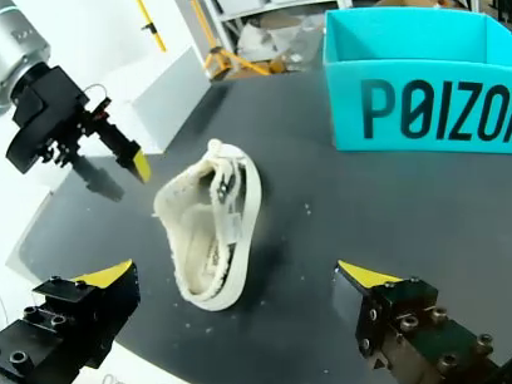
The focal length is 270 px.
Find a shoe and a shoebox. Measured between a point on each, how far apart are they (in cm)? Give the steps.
Shoe: at (208, 222), depth ≈ 33.7 cm
Shoebox: at (443, 108), depth ≈ 27.8 cm
Offset across the image ≈ 35.6 cm
Depth offset = 33.7 − 27.8 = 5.9 cm
Straight-line distance = √(offset across the image² + depth offset²) = √(35.6² + 5.9²) = 36.1 cm
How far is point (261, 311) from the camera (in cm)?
28.0
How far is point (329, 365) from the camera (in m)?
0.211
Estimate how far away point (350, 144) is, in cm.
39.2
